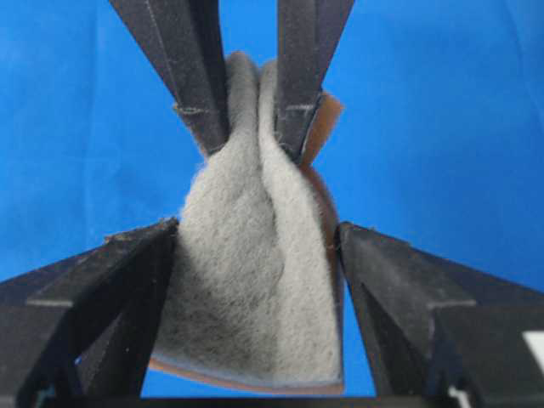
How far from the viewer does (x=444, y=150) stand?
13.85 inches

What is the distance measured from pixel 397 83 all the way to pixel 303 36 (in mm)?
280

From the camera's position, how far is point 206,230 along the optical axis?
0.489 ft

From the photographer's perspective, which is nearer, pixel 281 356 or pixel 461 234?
pixel 281 356

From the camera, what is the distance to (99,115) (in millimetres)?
357

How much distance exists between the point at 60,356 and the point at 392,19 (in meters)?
0.377

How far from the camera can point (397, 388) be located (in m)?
0.119

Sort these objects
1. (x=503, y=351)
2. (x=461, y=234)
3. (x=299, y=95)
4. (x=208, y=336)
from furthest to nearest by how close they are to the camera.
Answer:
1. (x=461, y=234)
2. (x=208, y=336)
3. (x=299, y=95)
4. (x=503, y=351)

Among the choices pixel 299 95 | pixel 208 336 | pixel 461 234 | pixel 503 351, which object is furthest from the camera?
pixel 461 234

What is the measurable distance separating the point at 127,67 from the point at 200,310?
0.876ft

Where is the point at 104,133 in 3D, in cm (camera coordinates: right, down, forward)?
(-10.4, -5.0, 35.1)

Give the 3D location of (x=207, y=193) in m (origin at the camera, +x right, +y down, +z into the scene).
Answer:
(-0.014, -0.004, 0.129)

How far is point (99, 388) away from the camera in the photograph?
0.370 feet

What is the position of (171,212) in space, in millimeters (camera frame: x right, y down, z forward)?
(-58, 1, 328)

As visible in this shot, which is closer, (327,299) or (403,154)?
(327,299)

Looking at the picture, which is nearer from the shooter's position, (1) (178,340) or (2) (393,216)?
(1) (178,340)

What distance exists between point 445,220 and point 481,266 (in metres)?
0.033

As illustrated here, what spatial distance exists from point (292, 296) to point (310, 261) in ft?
0.035

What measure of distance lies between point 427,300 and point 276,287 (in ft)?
0.233

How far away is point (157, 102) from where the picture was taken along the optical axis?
1.189 ft

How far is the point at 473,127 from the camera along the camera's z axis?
36.0cm

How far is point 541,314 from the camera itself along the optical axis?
0.079m

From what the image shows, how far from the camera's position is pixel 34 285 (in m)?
0.091
